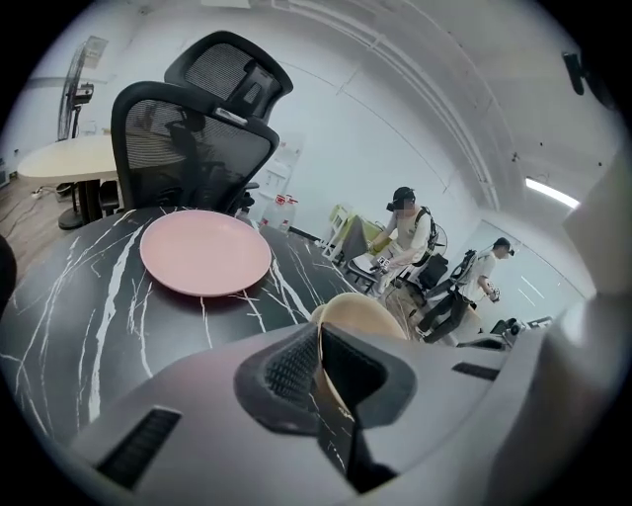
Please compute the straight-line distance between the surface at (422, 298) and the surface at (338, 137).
Best guess: 3.59 metres.

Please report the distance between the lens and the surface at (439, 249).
Roughly 2.86 metres from the viewpoint.

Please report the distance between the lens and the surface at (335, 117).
Maybe 1.53 metres.

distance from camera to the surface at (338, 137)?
Roughly 1.67 metres.

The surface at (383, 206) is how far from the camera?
Estimated at 2.26 metres.

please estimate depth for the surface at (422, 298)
Around 2.93 metres.

